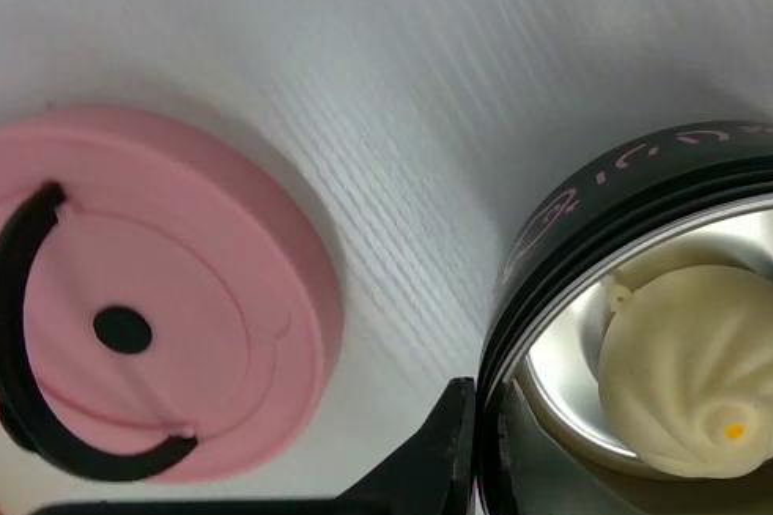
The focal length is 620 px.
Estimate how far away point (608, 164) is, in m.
0.147
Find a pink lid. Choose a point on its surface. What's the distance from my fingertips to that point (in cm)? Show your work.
Where the fingertips would meet: at (484, 392), depth ~ 14.9 cm
Pink lid: at (177, 240), depth ~ 16.5 cm
Forward = object depth - fingertip depth = 16.5 - 14.9 = 1.6 cm
Right of the fingertips ~ -8.3 cm
Down from the fingertips ~ -3.9 cm
Straight-line distance = sqrt(forward**2 + right**2 + down**2) = sqrt(1.6**2 + (-8.3)**2 + (-3.9)**2) = 9.3 cm
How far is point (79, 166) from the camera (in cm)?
15.4
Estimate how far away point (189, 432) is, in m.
0.199
